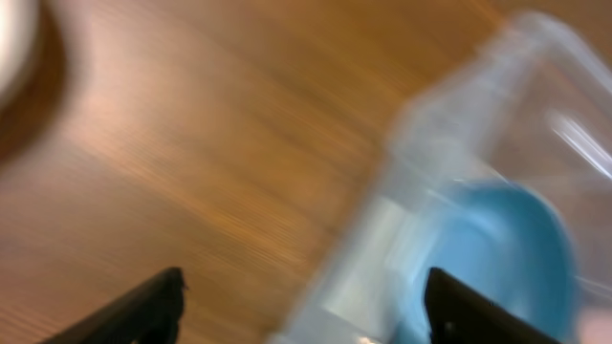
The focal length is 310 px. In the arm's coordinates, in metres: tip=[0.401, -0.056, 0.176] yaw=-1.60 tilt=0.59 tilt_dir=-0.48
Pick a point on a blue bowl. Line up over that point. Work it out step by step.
Blue bowl: at (493, 237)
Spot straight below the gripper: (246, 223)
Offset right in the picture ≈ 0.269 m
Offset up in the picture ≈ -0.017 m
Picture right, in the arm's axes = (cos(yaw), sin(yaw)) = (cos(-1.60), sin(-1.60)) = (-0.029, -1.000)
Picture up, in the arm's axes = (-sin(yaw), cos(yaw)) = (1.000, -0.029)
Move = offset right × picture right + offset up × picture up = 0.269 × (-0.029, -1.000) + (-0.017) × (1.000, -0.029) = (-0.025, -0.269) m
Goal = tip + move = (0.401, -0.056) + (-0.025, -0.269) = (0.376, -0.325) m
Length of the move = √((-0.025)² + (-0.269)²) = 0.270 m
Lined up to begin with (within 0.02 m)? 0.270 ≥ 0.02, so no
